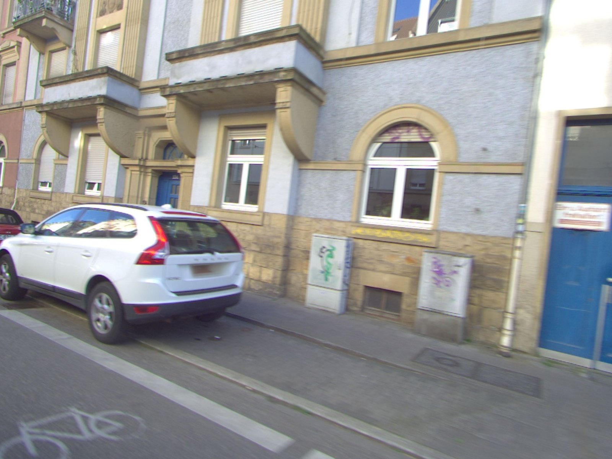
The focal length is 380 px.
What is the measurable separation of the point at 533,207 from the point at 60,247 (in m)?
6.98

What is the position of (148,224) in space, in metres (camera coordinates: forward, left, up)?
(4.62, 1.91, 0.05)

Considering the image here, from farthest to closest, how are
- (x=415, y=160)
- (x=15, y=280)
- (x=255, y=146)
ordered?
(x=255, y=146) → (x=415, y=160) → (x=15, y=280)

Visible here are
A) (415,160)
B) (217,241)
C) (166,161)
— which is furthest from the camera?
(166,161)

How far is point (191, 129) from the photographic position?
31.3 ft

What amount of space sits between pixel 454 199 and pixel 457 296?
1.63 m

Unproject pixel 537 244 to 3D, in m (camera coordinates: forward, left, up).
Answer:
(5.83, -3.63, -0.23)

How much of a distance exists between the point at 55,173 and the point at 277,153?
1032 cm

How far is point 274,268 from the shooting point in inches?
319

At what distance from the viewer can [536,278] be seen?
581 cm

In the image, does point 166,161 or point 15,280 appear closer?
point 15,280

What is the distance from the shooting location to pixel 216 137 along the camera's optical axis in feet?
30.9

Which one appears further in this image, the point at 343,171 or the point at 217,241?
the point at 343,171

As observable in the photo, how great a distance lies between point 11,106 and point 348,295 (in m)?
17.0

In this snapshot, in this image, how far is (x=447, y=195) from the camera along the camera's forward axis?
6.60 m

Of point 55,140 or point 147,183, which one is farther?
point 55,140

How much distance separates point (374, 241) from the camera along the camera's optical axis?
7250 millimetres

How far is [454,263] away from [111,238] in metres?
5.01

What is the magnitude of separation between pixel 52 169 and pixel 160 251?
43.3 ft

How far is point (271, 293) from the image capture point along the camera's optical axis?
8049 millimetres

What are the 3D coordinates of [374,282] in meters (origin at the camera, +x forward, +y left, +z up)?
(7.13, -1.30, -0.97)

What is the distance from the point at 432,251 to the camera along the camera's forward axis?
6260 millimetres

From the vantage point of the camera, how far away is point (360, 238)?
738cm
